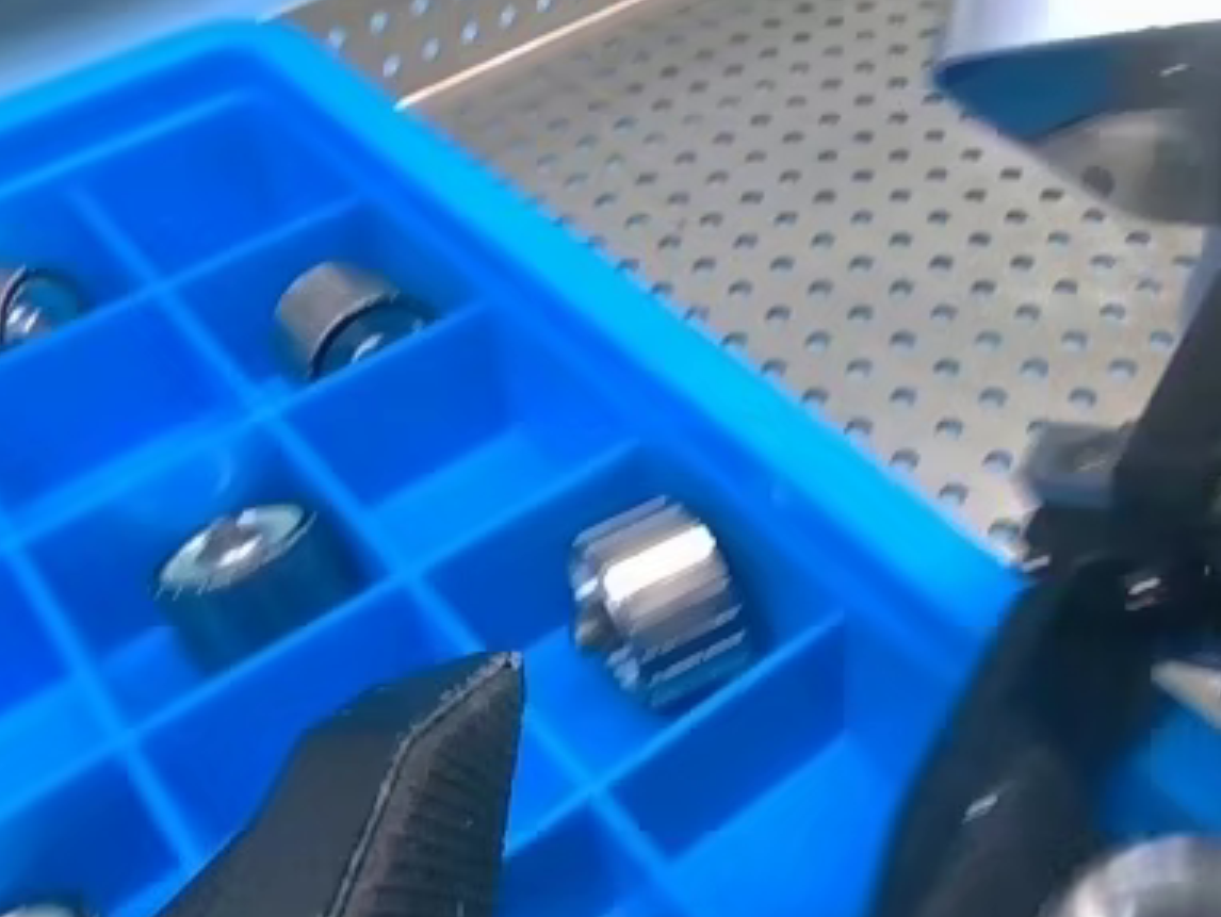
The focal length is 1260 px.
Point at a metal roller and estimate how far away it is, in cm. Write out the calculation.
Position in the image: (660, 615)
Edge pixels: (575, 645), (729, 572)
Apparent span = sqrt((729 - 575)^2 + (645 - 572)^2) = 170 px
True span: about 3.0 cm
Depth = focal length * true span / apparent span = 1260 * 3.0 / 170 = 22.2 cm
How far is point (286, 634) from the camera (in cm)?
23.1
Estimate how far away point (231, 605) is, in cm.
22.7
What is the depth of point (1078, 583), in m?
0.138
